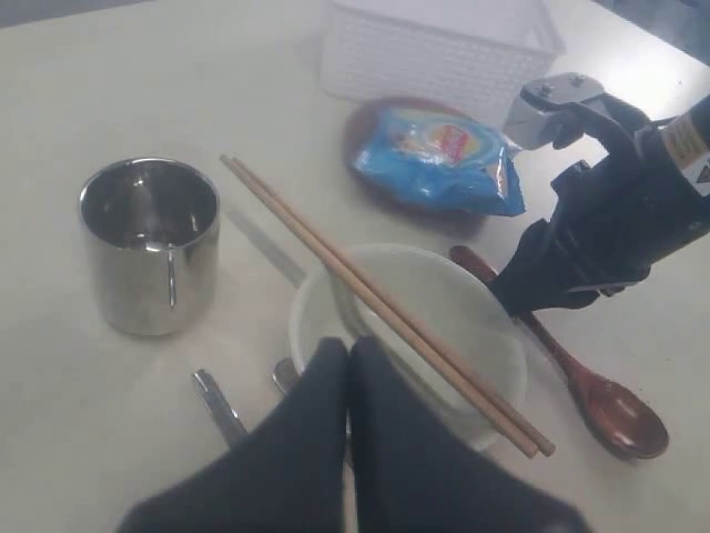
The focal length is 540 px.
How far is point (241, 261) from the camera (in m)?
0.395
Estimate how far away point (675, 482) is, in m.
0.345
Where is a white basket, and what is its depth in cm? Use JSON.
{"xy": [464, 54], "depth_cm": 50.4}
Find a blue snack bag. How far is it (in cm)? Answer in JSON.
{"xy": [439, 161], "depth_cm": 42.5}
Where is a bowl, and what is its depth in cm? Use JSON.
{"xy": [433, 288], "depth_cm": 36.6}
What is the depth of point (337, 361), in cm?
10.1
